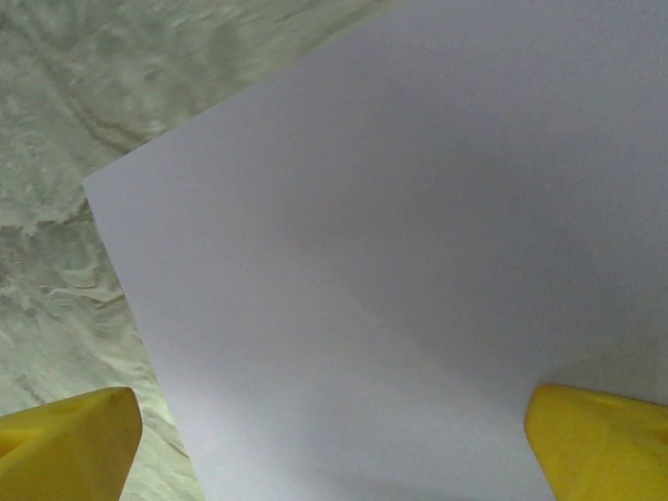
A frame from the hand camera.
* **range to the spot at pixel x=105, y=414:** 82 millimeters
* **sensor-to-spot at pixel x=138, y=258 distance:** 164 millimeters
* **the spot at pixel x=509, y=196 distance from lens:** 82 millimeters
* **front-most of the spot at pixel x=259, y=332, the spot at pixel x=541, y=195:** the spot at pixel x=541, y=195
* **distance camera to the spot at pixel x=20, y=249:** 228 millimeters
